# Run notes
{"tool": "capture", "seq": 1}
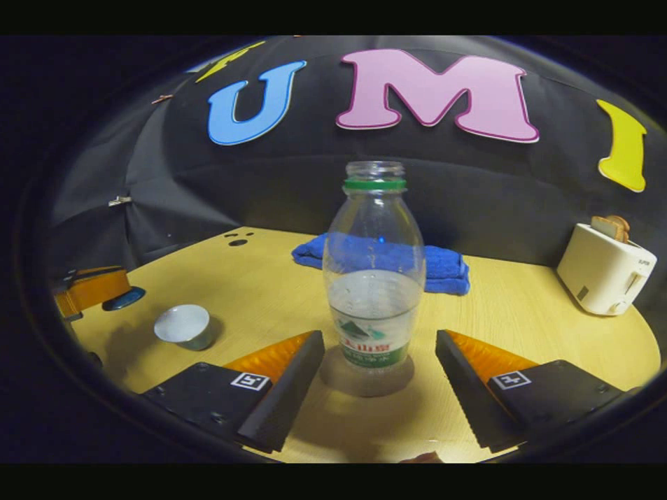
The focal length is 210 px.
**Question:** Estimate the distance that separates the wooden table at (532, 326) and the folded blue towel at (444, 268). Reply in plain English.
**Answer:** It comes to 8.2 in.

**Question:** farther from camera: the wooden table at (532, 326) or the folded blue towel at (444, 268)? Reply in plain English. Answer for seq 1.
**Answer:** The folded blue towel is deeper.

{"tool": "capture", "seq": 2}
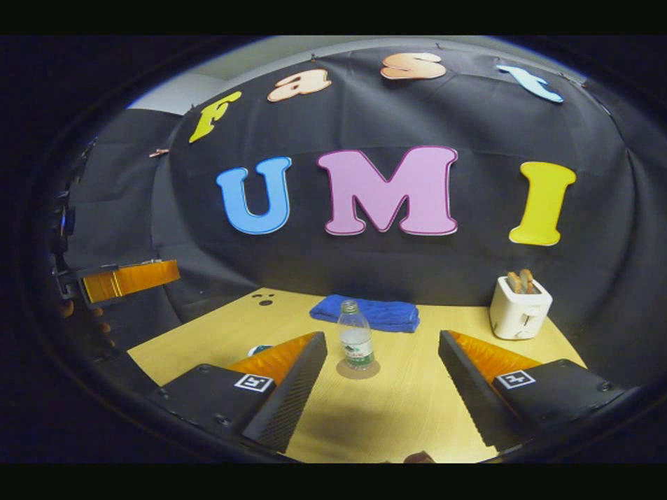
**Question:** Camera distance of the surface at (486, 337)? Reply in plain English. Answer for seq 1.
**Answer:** Around 7.9 in.

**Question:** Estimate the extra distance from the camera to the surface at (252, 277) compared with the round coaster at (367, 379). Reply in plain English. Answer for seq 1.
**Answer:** 9.0 in farther.

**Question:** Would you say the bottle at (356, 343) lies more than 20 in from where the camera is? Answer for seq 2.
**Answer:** no

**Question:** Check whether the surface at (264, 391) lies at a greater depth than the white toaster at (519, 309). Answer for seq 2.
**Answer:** no

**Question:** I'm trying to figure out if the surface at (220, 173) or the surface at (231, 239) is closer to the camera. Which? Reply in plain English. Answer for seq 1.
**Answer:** The surface at (220, 173).

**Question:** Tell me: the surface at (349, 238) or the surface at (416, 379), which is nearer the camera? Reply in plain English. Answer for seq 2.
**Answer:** The surface at (416, 379) sits closer.

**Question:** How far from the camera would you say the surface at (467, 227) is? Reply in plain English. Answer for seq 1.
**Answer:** The depth is 15.1 in.

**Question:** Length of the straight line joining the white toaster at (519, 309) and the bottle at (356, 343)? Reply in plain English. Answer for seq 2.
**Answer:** Around 15.8 in.

